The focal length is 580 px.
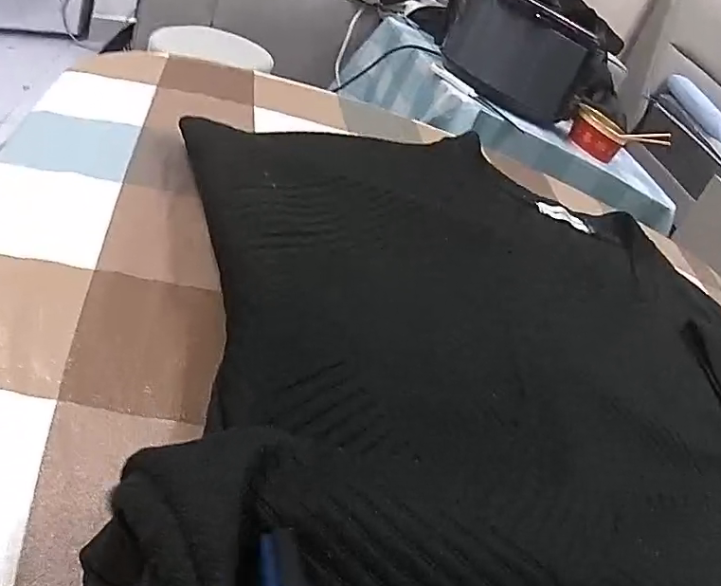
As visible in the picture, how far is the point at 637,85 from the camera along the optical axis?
280.4cm

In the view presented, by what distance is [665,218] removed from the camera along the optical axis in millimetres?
1219

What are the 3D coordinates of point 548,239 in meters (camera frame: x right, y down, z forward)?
(0.132, -0.040, 0.395)

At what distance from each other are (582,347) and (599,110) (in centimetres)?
114.8

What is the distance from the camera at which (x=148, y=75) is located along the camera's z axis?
0.376 m

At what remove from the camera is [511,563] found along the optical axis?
0.476 ft

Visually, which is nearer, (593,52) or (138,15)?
(593,52)

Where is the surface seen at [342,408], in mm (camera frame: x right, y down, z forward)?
(-6, 37, 187)

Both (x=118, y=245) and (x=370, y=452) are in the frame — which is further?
(x=118, y=245)

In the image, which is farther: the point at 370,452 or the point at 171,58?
the point at 171,58

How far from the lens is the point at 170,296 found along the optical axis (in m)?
0.229

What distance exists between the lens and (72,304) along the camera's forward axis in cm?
20.4

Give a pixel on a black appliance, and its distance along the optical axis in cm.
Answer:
(516, 50), 103.4 cm

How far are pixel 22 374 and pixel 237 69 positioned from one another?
0.334 m

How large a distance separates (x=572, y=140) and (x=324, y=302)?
43.16 inches

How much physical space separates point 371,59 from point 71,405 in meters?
1.377

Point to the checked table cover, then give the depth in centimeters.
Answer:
[14, 330], 18.4 centimeters

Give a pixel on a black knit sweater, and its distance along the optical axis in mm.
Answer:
(478,368), 242 mm

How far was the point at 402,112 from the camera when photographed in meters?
1.218

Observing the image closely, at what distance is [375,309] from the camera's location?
0.239 metres
